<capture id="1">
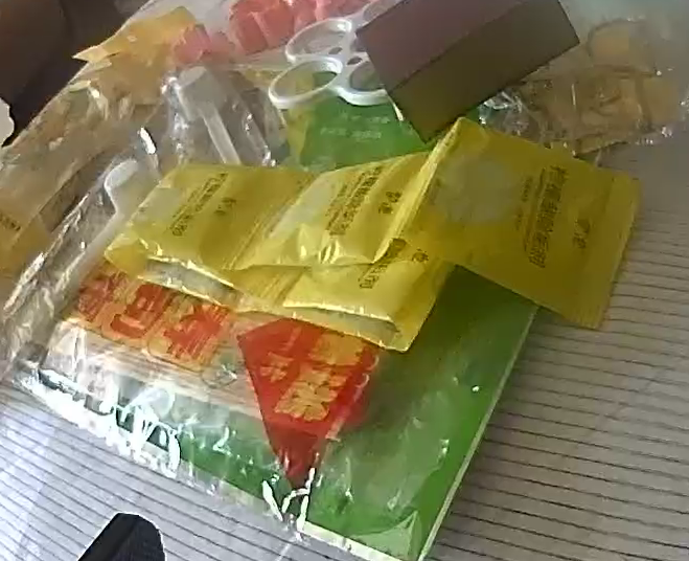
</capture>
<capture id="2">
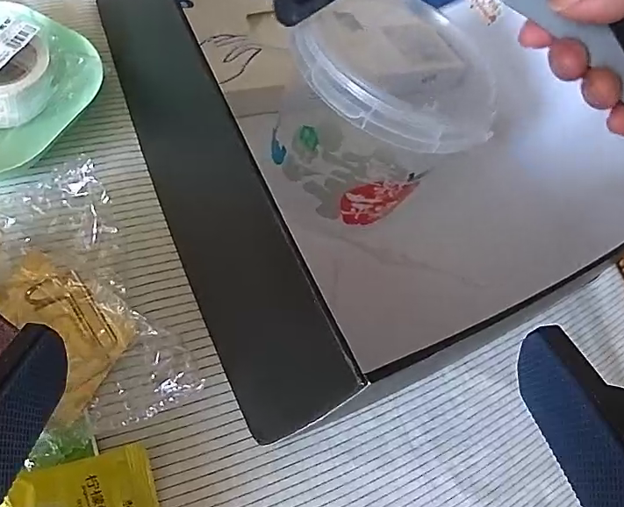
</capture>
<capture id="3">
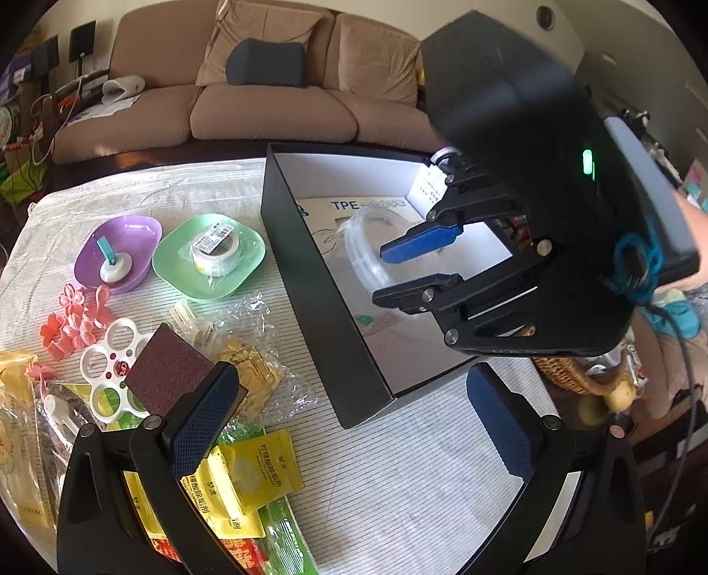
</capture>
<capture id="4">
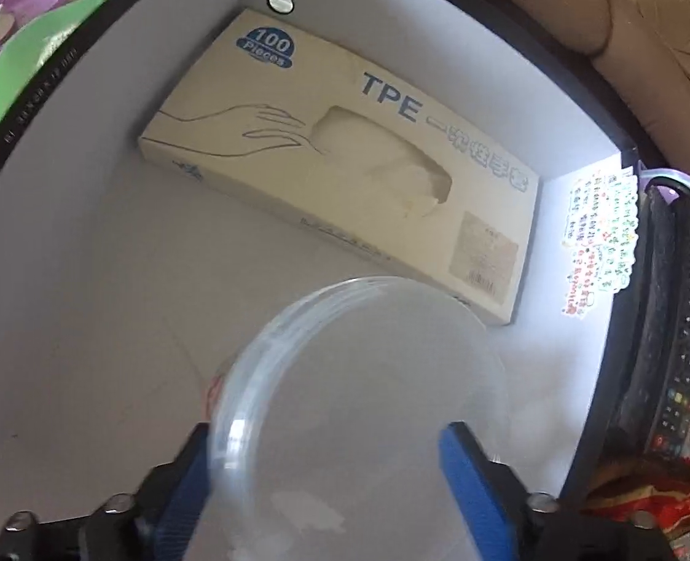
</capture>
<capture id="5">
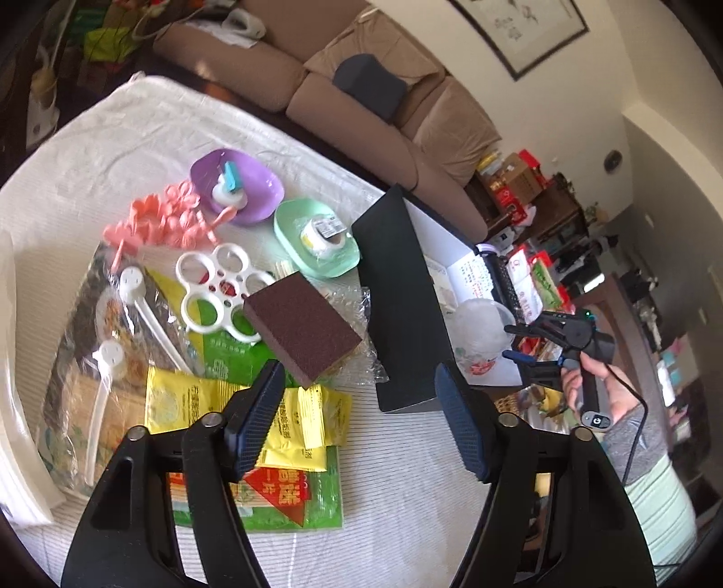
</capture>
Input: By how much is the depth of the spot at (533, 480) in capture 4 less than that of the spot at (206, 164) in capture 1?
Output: 124 mm.
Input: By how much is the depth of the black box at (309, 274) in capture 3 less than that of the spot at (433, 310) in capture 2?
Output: 81 mm.
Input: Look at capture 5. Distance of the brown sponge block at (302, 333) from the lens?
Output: 236 mm.
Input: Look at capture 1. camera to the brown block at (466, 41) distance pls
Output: 207 mm.
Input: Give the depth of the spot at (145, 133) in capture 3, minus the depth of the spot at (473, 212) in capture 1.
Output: 408 mm.
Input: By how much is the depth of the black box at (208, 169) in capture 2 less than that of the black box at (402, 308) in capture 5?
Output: 130 mm.
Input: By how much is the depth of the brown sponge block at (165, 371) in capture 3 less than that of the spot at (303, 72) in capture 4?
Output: 53 mm.
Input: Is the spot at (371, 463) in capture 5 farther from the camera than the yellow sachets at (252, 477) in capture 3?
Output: Yes.
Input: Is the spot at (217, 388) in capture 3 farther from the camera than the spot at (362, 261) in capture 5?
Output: No.
